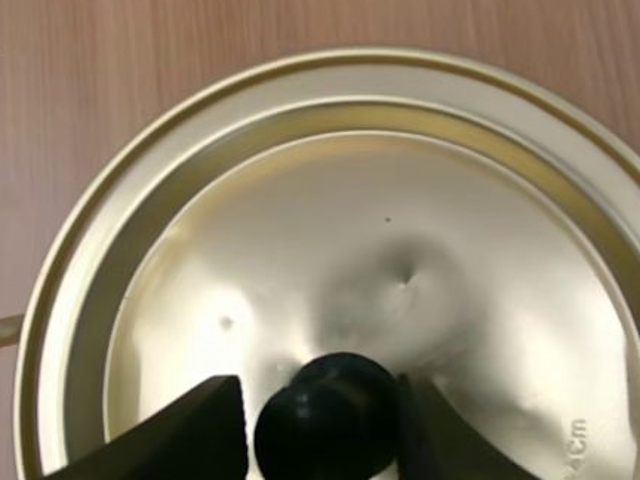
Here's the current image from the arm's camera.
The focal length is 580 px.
Find the depth of the point at (80, 37). (in centimeters) Answer: I'd say 24.4 cm.
How far does the camera sit from the point at (145, 48) (centimeters)? Answer: It's 23.5 cm away.
What is the distance between the camera and the point at (65, 316) (centimeters)? Answer: 16.0 cm, roughly.
Find the depth of the point at (621, 60). (in centimeters) Answer: I'd estimate 18.1 cm.
Which one is deeper in the image, the point at (80, 30) or the point at (65, 308)? Answer: It's the point at (80, 30).
What depth does the camera see the point at (60, 77) at (centimeters)? Answer: 24.6 cm, roughly.
dist the point at (65, 316) to the point at (60, 77) (centimeters)? Answer: About 12.8 cm.
